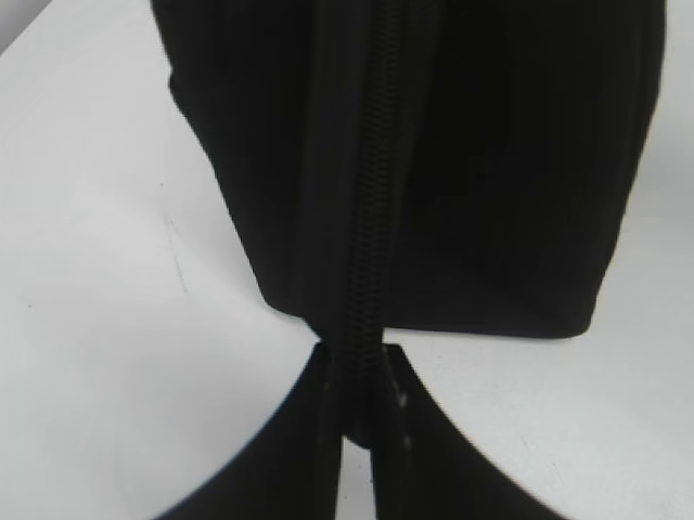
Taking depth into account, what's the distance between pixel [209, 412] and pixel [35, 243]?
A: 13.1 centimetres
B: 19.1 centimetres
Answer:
A
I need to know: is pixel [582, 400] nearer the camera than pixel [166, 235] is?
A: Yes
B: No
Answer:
A
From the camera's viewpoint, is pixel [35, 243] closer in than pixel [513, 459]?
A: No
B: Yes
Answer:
A
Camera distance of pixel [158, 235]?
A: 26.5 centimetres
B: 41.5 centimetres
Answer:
A
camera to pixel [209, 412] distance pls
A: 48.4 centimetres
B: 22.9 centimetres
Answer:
B
